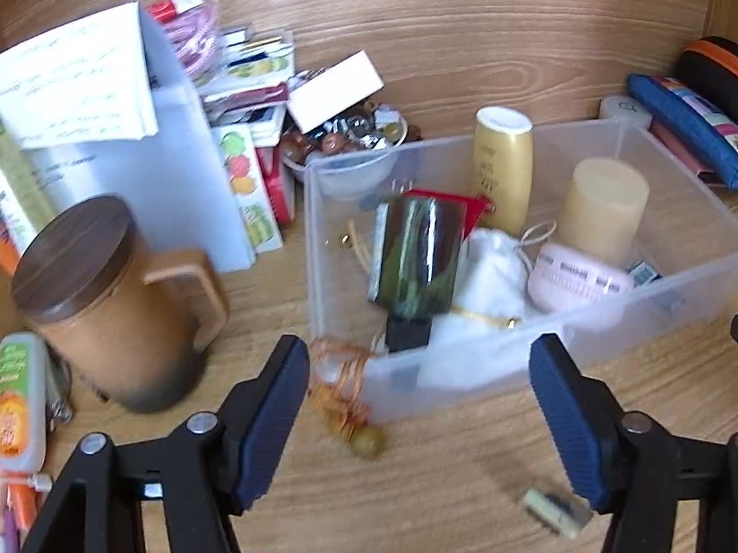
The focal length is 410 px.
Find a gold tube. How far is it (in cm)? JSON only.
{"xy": [503, 162], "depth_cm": 23.9}
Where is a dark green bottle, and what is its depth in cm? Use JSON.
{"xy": [418, 255], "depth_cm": 18.1}
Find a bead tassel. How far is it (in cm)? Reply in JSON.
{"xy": [349, 399], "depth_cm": 16.8}
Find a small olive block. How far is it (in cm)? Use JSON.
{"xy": [558, 512], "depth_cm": 14.7}
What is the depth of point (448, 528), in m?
0.17
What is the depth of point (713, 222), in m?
0.22
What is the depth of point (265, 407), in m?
0.08
